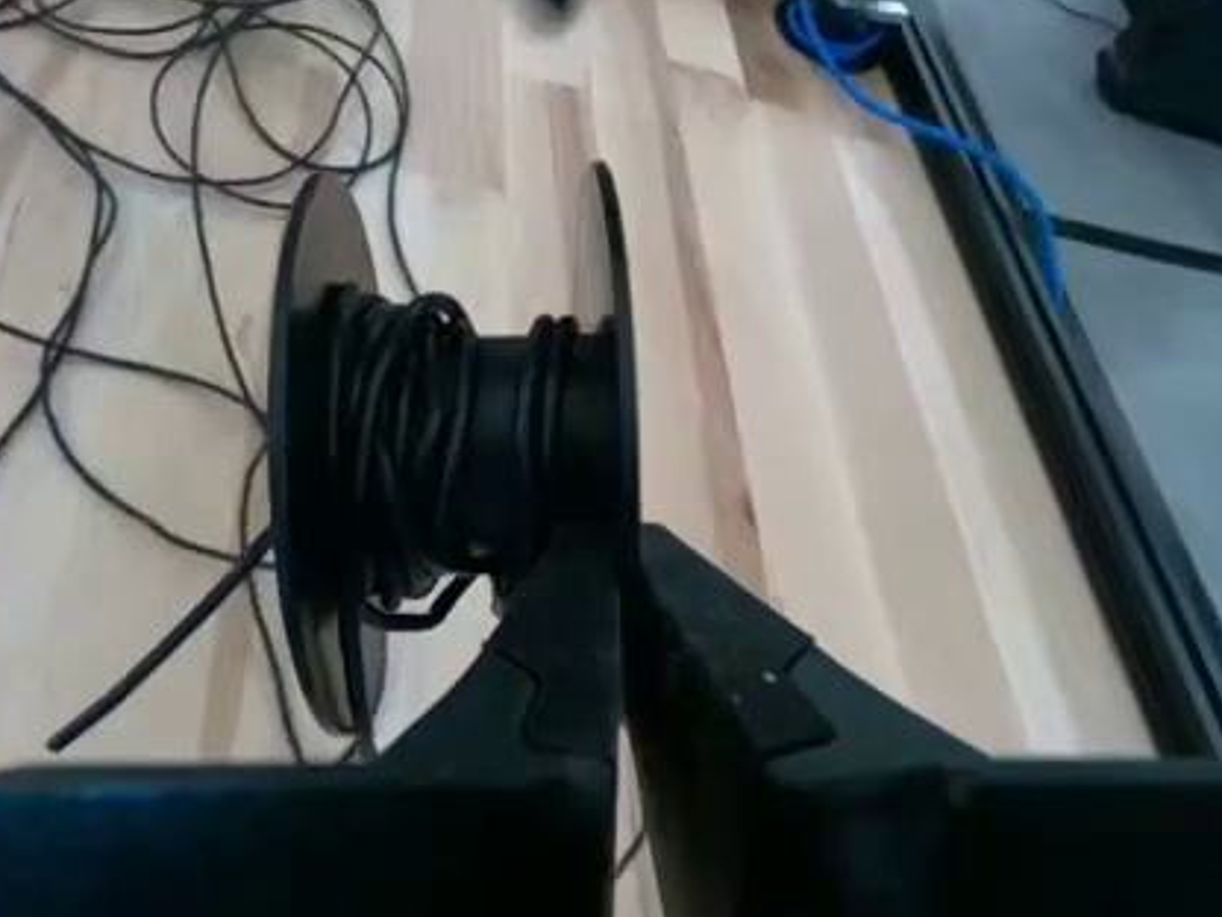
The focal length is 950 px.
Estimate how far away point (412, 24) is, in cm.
44.4
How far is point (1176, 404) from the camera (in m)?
1.795
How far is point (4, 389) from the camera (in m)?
0.285
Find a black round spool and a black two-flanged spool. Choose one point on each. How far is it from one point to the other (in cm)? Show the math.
Black round spool: at (327, 263), depth ≈ 12.6 cm
Black two-flanged spool: at (450, 433), depth ≈ 11.4 cm
Offset across the image ≈ 2.8 cm
Depth offset = 12.6 - 11.4 = 1.2 cm
Total distance = √(offset across the image² + depth offset²) = √(2.8² + 1.2²) = 3.0 cm
